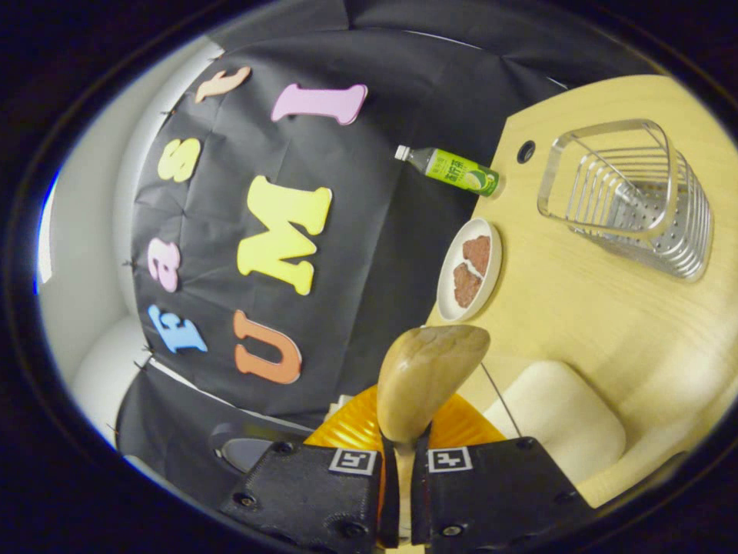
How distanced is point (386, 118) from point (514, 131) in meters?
0.337

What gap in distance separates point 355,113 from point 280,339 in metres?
0.825

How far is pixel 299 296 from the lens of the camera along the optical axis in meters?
0.748

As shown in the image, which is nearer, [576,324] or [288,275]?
[576,324]

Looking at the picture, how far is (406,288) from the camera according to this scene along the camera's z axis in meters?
0.699

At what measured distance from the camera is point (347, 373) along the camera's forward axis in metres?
0.791

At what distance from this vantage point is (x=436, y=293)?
696 millimetres

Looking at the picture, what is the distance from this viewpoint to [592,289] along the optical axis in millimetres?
169

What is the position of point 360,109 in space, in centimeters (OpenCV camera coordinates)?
(-4.1, -51.8, 52.4)

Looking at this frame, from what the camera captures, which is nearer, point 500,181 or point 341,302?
point 500,181

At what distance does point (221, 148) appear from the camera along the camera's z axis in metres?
0.613

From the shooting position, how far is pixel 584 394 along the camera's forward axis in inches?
4.71

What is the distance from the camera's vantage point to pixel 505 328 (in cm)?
30.9

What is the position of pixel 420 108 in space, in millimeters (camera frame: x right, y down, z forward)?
(123, -534, 517)

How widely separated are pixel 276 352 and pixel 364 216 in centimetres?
60.6

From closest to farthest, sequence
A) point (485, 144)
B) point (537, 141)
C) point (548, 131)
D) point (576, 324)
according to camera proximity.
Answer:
point (576, 324) → point (548, 131) → point (537, 141) → point (485, 144)

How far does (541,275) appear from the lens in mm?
262

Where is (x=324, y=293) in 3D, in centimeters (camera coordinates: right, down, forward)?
(-13.7, 5.6, 73.6)

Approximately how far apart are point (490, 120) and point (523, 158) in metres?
0.311

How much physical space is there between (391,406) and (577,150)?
1.292 feet

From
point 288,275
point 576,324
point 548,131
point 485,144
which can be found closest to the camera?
point 576,324

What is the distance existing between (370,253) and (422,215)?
7.28 inches

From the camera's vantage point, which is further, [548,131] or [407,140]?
[407,140]
